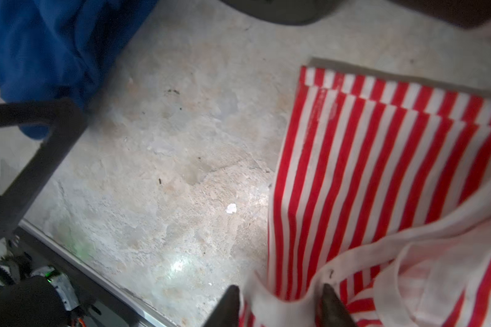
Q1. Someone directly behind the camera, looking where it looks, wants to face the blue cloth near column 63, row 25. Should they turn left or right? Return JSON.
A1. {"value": "left"}

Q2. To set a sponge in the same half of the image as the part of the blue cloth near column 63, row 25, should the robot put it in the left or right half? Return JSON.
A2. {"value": "left"}

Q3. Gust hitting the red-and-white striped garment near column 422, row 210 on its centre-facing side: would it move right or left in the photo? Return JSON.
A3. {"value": "right"}

